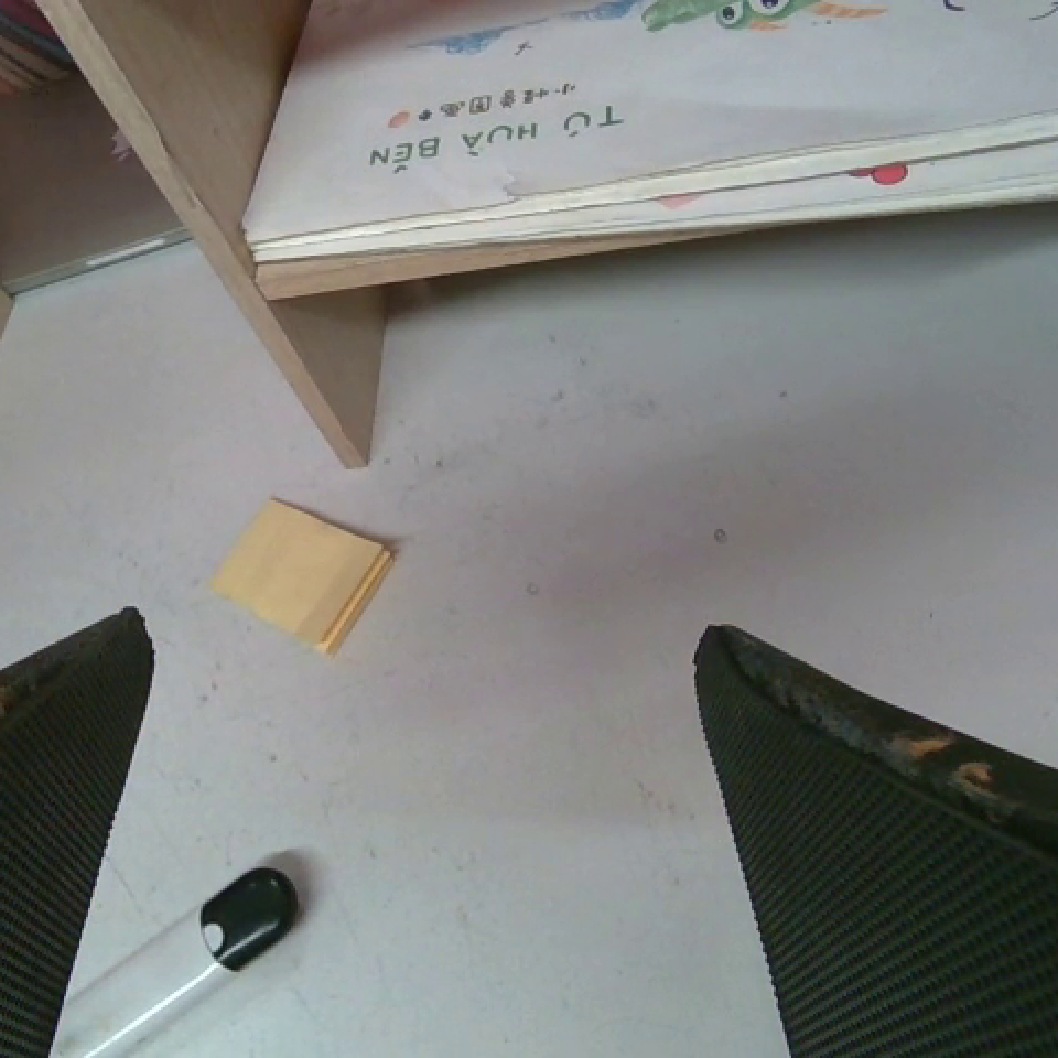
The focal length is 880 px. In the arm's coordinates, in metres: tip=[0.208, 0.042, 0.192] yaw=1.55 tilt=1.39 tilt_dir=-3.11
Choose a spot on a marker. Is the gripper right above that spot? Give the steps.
Marker: pixel (197, 957)
Spot straight below the gripper: (570, 840)
Gap right in the picture: about -0.132 m
Gap up in the picture: about -0.038 m
Picture right, in the arm's axes = (cos(yaw), sin(yaw)) = (cos(1.55), sin(1.55)) = (0.021, 1.000)
Picture up, in the arm's axes = (-sin(yaw), cos(yaw)) = (-1.000, 0.021)
Move = gap right * picture right + gap up * picture up = -0.132 * (0.021, 1.000) + (-0.038) * (-1.000, 0.021) = (0.035, -0.133) m
Target = tip + move = (0.208, 0.042) + (0.035, -0.133) = (0.243, -0.091) m
Distance to move = sqrt(0.035^2 + (-0.133)^2) = 0.138 m
Lined up (within 0.02 m)? 0.138 >= 0.02, so no
